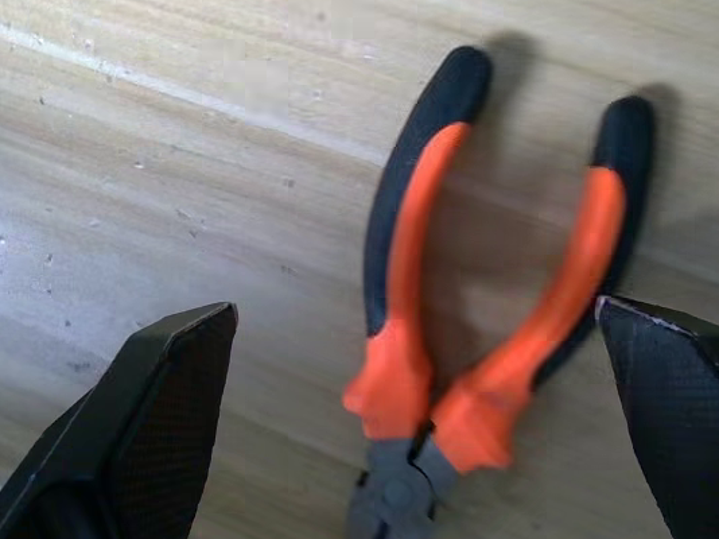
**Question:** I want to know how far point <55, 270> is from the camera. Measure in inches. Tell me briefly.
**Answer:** Looking through the camera, point <55, 270> is about 6.4 in away.

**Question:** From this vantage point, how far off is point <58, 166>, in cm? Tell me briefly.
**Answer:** Point <58, 166> lies at roughly 15.5 cm from the camera.

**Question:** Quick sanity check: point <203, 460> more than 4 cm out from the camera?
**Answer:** yes

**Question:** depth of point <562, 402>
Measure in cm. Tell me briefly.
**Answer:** From the viewpoint of this photo, point <562, 402> is 13.1 cm away.

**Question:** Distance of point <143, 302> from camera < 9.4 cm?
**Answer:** no

